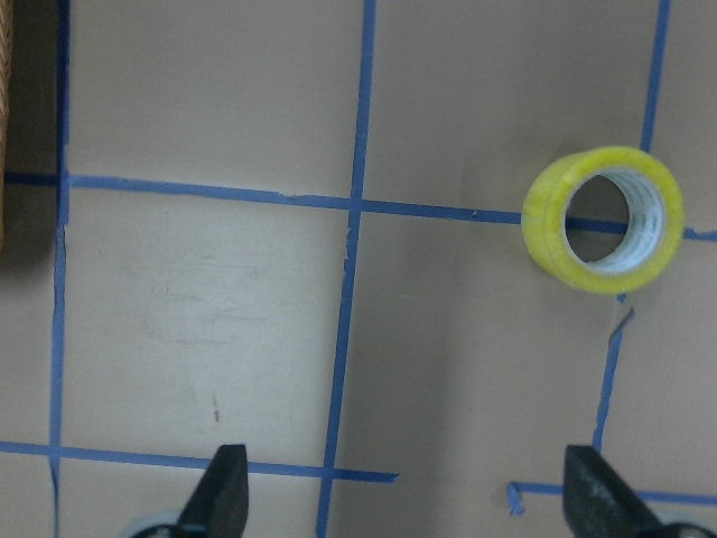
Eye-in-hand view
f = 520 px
* **TCP to the tape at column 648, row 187 along tool axis:** 263 mm
* **sideways move to the tape:** 211 mm to the right
* **the tape vertical alignment error from the gripper axis, hand camera:** 94 mm up
